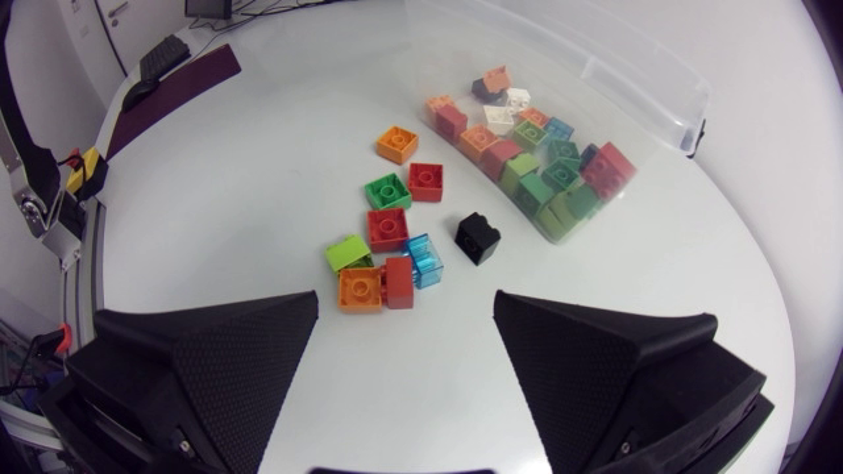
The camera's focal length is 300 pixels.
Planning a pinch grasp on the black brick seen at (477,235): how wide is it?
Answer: 3.6 centimetres
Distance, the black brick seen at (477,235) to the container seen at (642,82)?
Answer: 23.8 centimetres
